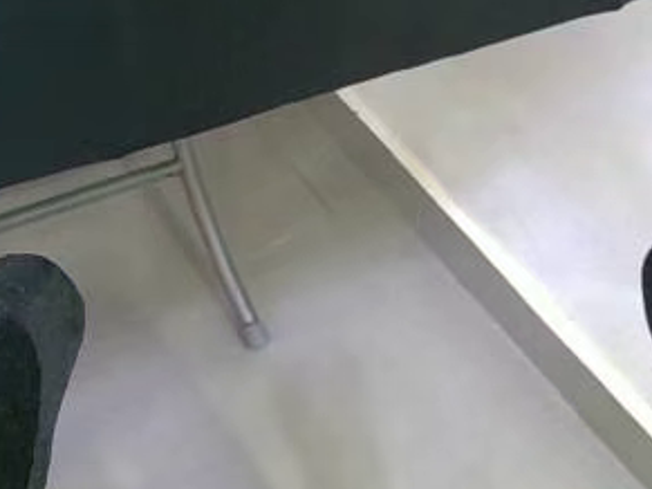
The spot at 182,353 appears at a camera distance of 99.0 cm.
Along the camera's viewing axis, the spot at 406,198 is 115.2 cm out.
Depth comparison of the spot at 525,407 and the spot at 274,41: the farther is the spot at 525,407.
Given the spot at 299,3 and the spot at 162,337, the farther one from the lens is the spot at 162,337.
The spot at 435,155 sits 109.7 cm from the camera.
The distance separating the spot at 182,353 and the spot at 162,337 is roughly 2.8 cm.
